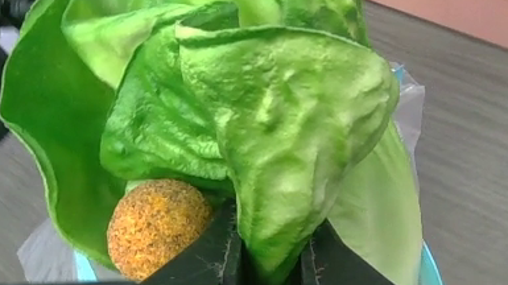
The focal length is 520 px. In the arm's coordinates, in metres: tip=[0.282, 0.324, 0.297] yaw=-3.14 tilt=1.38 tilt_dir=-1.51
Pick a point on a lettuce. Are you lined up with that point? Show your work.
Lettuce: pixel (244, 102)
Where the gripper would land, going straight down: (276, 216)
Error right in the image ≈ 0.014 m (measured parallel to the ground, though from here the point appears left of the landing spot)
Error up in the image ≈ -0.002 m
Image right, in the arm's axes = (cos(yaw), sin(yaw)) = (cos(-3.14), sin(-3.14)) = (-1.000, -0.002)
Image up, in the arm's axes = (-sin(yaw), cos(yaw)) = (0.002, -1.000)
Move = error right · image right + error up · image up = 0.014 · (-1.000, -0.002) + (-0.002) · (0.002, -1.000) = (-0.014, 0.002) m
Goal = tip + move = (0.282, 0.324) + (-0.014, 0.002) = (0.268, 0.326) m
Distance to move = √((-0.014)² + 0.002²) = 0.014 m
Lined up (within 0.02 m)? 0.014 < 0.02, so yes
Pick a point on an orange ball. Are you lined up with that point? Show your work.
Orange ball: pixel (158, 227)
Where the gripper would land, going straight down: (276, 216)
Error right in the image ≈ -0.018 m
Error up in the image ≈ -0.013 m
Image right, in the arm's axes = (cos(yaw), sin(yaw)) = (cos(-3.14), sin(-3.14)) = (-1.000, -0.002)
Image up, in the arm's axes = (-sin(yaw), cos(yaw)) = (0.002, -1.000)
Move = error right · image right + error up · image up = -0.018 · (-1.000, -0.002) + (-0.013) · (0.002, -1.000) = (0.018, 0.013) m
Goal = tip + move = (0.282, 0.324) + (0.018, 0.013) = (0.300, 0.337) m
Distance to move = √(0.018² + 0.013²) = 0.022 m
Lined up (within 0.02 m)? 0.022 ≥ 0.02, so no
